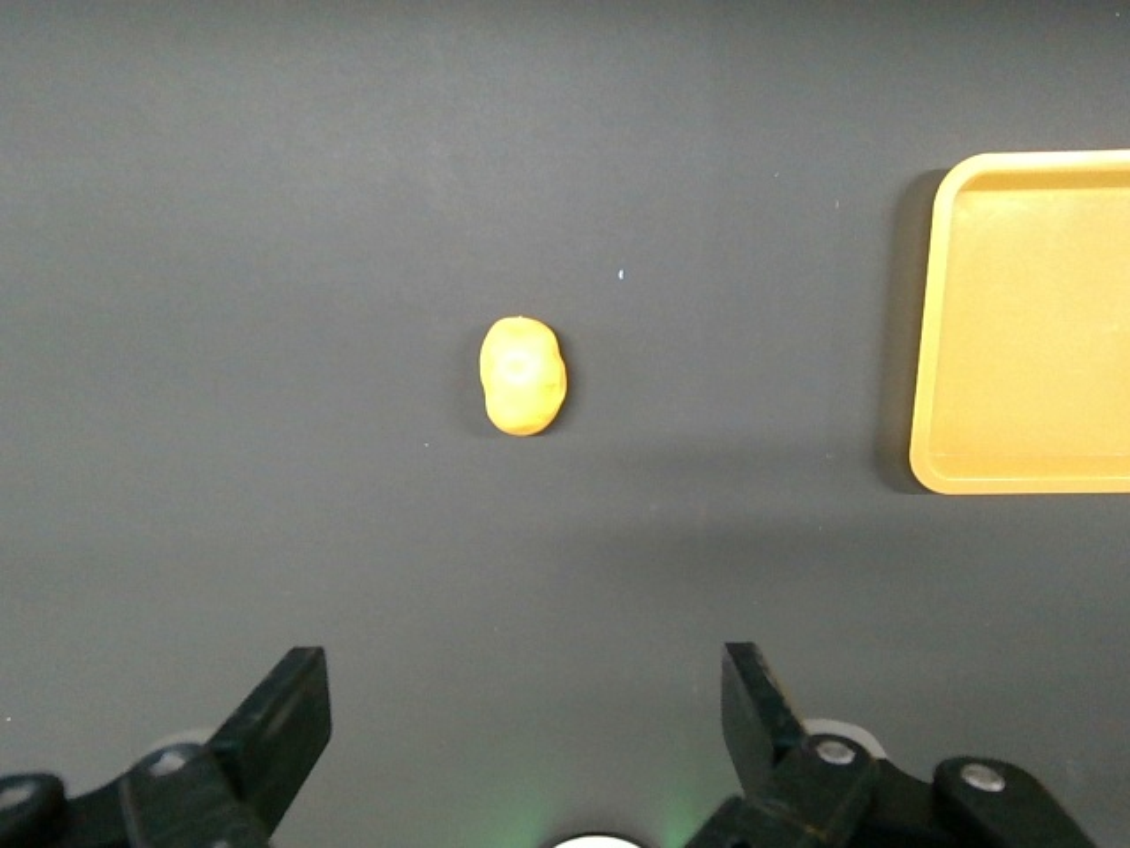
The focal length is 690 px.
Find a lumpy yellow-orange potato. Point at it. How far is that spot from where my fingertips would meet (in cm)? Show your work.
Where the fingertips would meet: pixel (527, 690), depth ≈ 16.4 cm
Lumpy yellow-orange potato: pixel (519, 357), depth ≈ 52.3 cm
Ahead = object depth - fingertip depth = 52.3 - 16.4 = 35.9 cm
Right of the fingertips ≈ -2.8 cm
Down from the fingertips ≈ -11.8 cm
Distance = √(ahead² + right² + down²) = √(35.9² + (-2.8)² + (-11.8)²) = 37.9 cm
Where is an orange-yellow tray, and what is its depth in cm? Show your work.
Pixel: (1021, 398)
Opposite edges: (1020, 154), (1020, 492)
Span in pixels = 492 - 154 = 338 px
Actual span ≈ 26.2 cm
Distance from the camera = focal length × actual span / span in pixels = 690 × 26.2 / 338 = 53.5 cm
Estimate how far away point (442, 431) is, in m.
0.59
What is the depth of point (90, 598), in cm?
63.6
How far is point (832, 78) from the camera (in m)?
0.52
